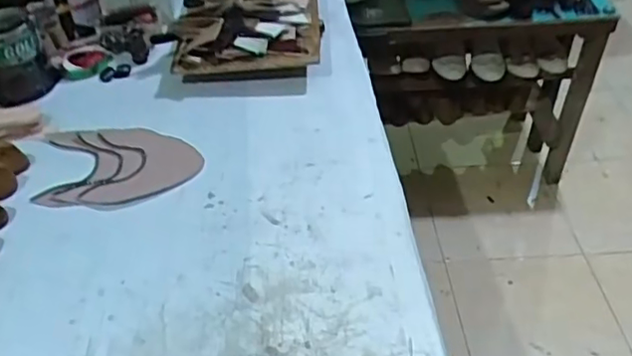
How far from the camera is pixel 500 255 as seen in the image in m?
1.784

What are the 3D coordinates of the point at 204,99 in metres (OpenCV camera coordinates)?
(-0.194, -0.136, 1.063)

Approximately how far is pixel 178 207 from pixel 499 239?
1230 millimetres

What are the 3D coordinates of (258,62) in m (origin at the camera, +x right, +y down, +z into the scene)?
(-0.103, -0.206, 1.087)

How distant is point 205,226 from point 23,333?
0.258 meters

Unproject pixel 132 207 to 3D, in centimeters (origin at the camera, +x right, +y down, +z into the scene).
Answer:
(-26.0, 4.2, 86.7)

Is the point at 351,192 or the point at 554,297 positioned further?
the point at 554,297

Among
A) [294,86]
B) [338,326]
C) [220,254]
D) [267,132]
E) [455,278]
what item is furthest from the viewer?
[455,278]

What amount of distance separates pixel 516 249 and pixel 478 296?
0.237 meters

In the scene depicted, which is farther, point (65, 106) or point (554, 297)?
point (554, 297)

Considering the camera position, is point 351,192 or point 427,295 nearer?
point 427,295

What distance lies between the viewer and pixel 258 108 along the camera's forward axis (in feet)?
3.544

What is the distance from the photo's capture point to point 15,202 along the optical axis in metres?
0.890

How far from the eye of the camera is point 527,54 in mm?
1732

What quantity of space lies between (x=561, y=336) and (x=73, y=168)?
1249 mm

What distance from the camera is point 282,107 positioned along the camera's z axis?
1056mm

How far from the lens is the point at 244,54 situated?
1.099 metres

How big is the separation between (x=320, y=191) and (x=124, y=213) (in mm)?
279

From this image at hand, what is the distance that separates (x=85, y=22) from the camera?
1.291 meters

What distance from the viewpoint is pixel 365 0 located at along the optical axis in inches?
65.12

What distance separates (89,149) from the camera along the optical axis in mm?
974

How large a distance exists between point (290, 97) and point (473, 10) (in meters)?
0.761

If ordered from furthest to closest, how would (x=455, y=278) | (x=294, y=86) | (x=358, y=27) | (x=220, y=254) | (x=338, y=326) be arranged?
(x=455, y=278) → (x=358, y=27) → (x=294, y=86) → (x=220, y=254) → (x=338, y=326)
